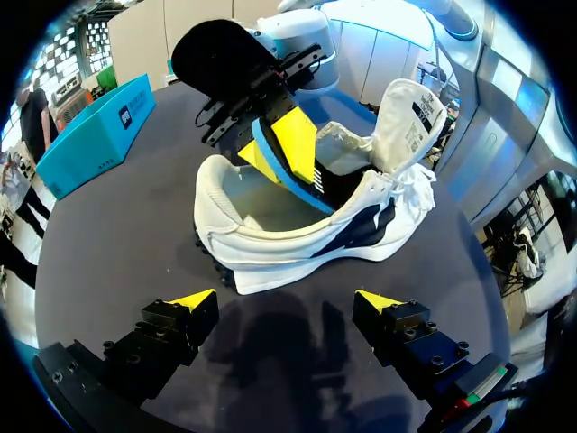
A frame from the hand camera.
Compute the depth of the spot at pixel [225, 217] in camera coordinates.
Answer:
11 cm
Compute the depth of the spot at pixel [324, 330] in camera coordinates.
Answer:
16 cm
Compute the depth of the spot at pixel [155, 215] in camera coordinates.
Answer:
22 cm
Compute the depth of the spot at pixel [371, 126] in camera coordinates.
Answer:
39 cm
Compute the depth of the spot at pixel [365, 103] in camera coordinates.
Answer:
213 cm
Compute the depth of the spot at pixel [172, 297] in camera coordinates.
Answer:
17 cm
